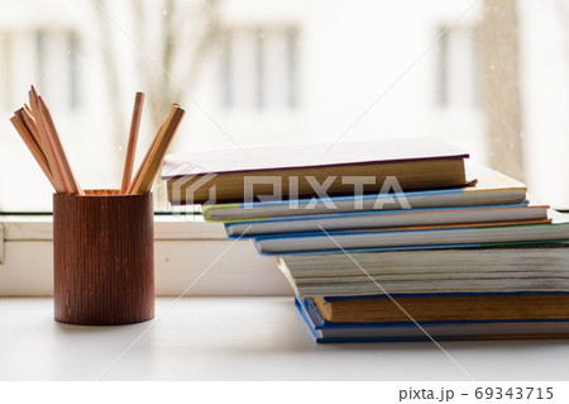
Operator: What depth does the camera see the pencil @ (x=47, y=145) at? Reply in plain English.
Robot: Looking through the camera, the pencil @ (x=47, y=145) is about 0.924m away.
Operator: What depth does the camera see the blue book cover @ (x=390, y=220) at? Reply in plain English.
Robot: Looking through the camera, the blue book cover @ (x=390, y=220) is about 0.863m away.
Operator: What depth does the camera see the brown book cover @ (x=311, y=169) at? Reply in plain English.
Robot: Looking through the camera, the brown book cover @ (x=311, y=169) is about 0.859m away.
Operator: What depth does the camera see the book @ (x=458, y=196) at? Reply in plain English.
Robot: Looking through the camera, the book @ (x=458, y=196) is about 0.860m away.
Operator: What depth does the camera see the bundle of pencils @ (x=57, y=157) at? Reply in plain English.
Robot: Looking through the camera, the bundle of pencils @ (x=57, y=157) is about 0.929m away.
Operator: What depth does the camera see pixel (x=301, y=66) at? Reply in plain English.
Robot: Looking through the camera, pixel (x=301, y=66) is about 1.080m away.
